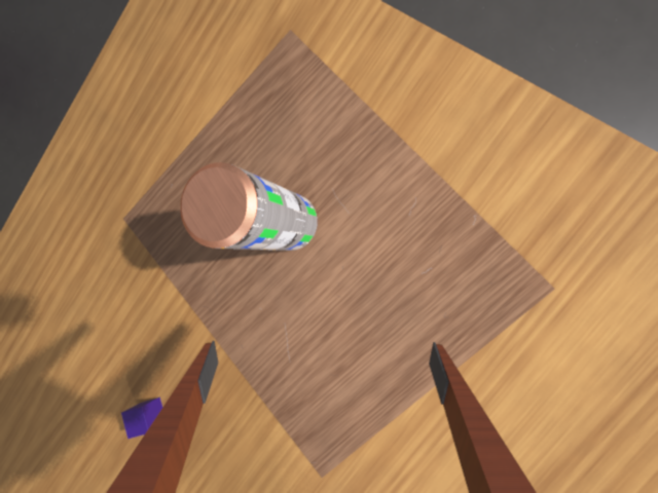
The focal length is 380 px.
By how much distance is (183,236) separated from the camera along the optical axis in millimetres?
389

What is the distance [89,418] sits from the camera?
416 mm

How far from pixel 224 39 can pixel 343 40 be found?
0.125 metres

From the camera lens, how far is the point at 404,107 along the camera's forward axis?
13.16 inches

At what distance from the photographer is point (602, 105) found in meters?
1.024

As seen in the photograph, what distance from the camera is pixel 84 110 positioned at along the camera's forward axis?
16.81 inches

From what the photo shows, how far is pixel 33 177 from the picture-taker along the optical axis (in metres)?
0.445

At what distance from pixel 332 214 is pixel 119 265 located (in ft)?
0.799

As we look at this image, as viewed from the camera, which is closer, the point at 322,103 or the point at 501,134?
the point at 501,134

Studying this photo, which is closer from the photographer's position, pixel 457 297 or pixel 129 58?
pixel 457 297

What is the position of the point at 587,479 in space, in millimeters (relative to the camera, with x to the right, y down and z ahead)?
(200, 180, 292)

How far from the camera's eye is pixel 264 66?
369 mm

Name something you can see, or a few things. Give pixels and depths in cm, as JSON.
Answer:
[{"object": "cube", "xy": [141, 417], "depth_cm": 36.8}, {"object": "can", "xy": [245, 211], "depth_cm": 22.3}]

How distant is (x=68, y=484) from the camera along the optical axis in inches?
16.62

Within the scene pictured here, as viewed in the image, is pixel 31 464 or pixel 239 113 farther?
pixel 31 464

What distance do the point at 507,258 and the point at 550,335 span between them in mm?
69

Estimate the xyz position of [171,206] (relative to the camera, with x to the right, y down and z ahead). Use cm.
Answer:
(-16.4, -4.1, 39.4)

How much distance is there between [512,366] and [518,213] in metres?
0.125
